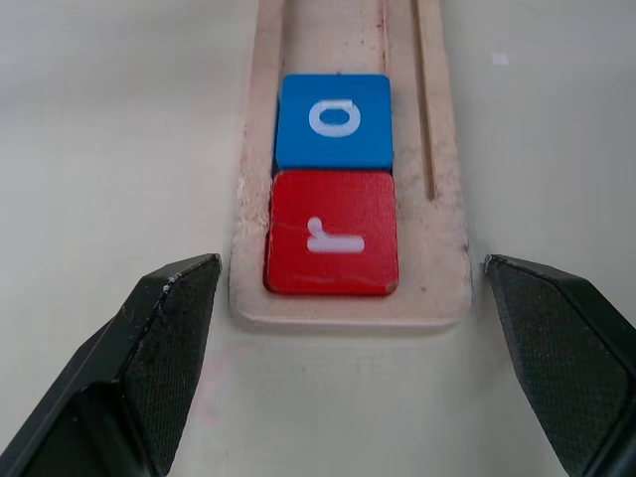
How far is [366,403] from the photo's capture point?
0.096 metres

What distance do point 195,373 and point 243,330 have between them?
0.061ft

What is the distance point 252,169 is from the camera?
11.4 centimetres

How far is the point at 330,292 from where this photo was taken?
0.313 feet

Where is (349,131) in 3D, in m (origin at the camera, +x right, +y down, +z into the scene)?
(0.009, -0.031, 0.111)

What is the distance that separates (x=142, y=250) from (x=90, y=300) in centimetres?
1.8

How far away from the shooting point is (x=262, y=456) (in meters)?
0.092

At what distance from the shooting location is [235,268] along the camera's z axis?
0.104 m

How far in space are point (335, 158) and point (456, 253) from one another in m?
0.042

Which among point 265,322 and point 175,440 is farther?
point 265,322

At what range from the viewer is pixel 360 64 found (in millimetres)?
126

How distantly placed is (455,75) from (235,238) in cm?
9.1

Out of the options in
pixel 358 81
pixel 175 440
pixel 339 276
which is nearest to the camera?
pixel 175 440

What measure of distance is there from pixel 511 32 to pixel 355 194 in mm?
91

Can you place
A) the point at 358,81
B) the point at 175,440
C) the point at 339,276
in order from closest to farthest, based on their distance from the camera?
the point at 175,440 → the point at 339,276 → the point at 358,81

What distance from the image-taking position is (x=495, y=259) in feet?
0.311

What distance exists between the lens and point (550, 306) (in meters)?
0.075

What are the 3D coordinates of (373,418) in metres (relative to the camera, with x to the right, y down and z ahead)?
(0.014, 0.044, 0.095)

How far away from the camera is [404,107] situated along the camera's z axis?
11.9 cm

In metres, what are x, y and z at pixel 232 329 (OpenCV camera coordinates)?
(-0.022, 0.023, 0.101)

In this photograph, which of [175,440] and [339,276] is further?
[339,276]

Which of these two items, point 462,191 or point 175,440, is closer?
point 175,440
